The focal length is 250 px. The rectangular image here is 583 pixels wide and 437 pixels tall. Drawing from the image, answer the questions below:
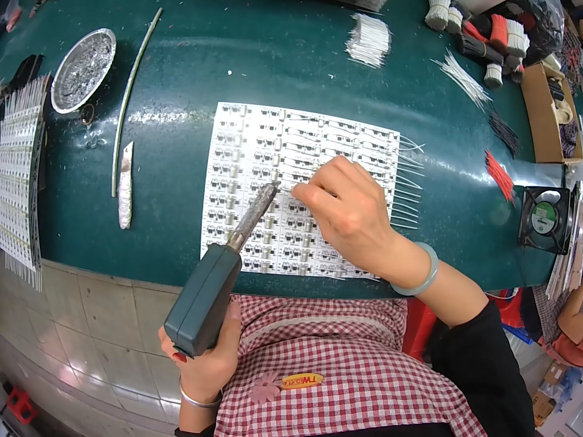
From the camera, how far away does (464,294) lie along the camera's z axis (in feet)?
0.821

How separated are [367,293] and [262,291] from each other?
0.459 ft

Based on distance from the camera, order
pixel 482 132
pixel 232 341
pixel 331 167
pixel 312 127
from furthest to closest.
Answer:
pixel 482 132
pixel 312 127
pixel 331 167
pixel 232 341

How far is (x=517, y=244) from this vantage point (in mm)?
340

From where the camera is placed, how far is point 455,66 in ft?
0.940

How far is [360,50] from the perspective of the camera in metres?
0.269

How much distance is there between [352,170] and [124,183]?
267 millimetres

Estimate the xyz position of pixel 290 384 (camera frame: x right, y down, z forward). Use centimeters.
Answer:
(-0.4, 15.9, 19.9)

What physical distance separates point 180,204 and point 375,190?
218mm

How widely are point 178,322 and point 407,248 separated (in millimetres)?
236

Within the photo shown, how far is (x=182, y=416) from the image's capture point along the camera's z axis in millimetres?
252

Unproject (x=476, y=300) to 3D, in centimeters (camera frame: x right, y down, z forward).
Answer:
(25.2, 11.2, 25.5)

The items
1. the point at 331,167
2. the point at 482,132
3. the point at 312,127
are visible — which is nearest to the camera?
the point at 331,167

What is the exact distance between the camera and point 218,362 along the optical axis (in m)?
0.188

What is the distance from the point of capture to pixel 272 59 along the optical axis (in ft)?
0.868

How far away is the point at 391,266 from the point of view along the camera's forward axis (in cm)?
24.5

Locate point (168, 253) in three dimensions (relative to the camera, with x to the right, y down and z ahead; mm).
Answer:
(-152, 41, 276)

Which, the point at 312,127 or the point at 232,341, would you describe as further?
the point at 312,127

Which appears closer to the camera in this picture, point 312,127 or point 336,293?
point 312,127

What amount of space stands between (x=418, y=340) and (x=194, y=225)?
26.92 inches

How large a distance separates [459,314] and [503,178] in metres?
0.260

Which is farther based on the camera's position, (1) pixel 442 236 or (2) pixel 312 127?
(1) pixel 442 236

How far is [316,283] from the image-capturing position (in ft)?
0.999
